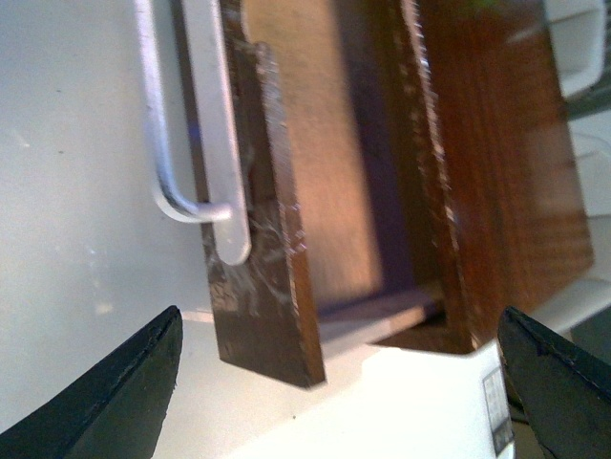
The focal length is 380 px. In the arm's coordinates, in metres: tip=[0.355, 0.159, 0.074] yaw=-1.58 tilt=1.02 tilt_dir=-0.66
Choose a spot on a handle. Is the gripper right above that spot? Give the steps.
Handle: pixel (205, 125)
Going straight down, the gripper lands at: (75, 314)
Gap right in the picture ≈ 0.002 m
Gap up in the picture ≈ 0.086 m
Picture right, in the arm's axes = (cos(yaw), sin(yaw)) = (cos(-1.58), sin(-1.58)) = (-0.009, -1.000)
Picture up, in the arm's axes = (-sin(yaw), cos(yaw)) = (1.000, -0.009)
Move = gap right * picture right + gap up * picture up = 0.002 * (-0.009, -1.000) + 0.086 * (1.000, -0.009) = (0.086, -0.003) m
Target = tip + move = (0.355, 0.159) + (0.086, -0.003) = (0.441, 0.156) m
Distance to move = sqrt(0.086^2 + (-0.003)^2) = 0.086 m
Lined up (within 0.02 m)? 0.086 >= 0.02, so no
